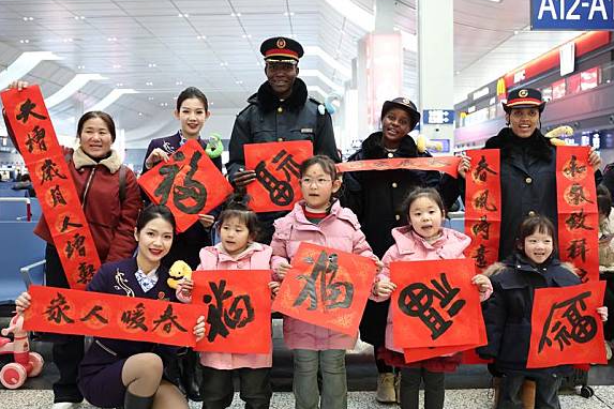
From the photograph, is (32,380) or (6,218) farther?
(6,218)

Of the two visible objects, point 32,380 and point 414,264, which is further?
point 32,380

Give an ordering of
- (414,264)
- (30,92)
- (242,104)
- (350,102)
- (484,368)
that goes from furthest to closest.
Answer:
(242,104)
(350,102)
(484,368)
(30,92)
(414,264)

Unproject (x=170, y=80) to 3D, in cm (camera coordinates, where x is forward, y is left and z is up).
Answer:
(2564, 592, 539)

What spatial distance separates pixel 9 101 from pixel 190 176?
39.1 inches

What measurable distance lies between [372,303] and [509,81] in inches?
682

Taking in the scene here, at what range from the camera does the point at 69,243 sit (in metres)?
3.00

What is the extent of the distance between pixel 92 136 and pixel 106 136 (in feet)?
0.23

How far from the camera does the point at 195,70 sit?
75.3 feet

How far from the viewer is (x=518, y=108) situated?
119 inches

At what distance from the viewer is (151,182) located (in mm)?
3056

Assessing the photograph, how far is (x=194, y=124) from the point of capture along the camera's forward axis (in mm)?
3138

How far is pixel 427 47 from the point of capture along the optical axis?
8.71 m

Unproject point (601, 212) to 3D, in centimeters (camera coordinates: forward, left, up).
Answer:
(389, -196, -5)

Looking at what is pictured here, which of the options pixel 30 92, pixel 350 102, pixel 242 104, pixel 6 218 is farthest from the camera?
pixel 242 104

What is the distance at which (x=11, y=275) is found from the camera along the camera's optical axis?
433 cm

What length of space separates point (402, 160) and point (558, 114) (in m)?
13.7

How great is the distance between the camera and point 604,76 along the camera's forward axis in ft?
41.5

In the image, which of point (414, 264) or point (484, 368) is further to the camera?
point (484, 368)

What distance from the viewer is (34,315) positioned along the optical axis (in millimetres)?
2577

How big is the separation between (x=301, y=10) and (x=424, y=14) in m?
6.09

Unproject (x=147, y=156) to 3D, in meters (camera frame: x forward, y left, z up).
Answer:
(3.23, 0.88, 0.26)

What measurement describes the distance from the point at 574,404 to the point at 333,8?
1213 cm
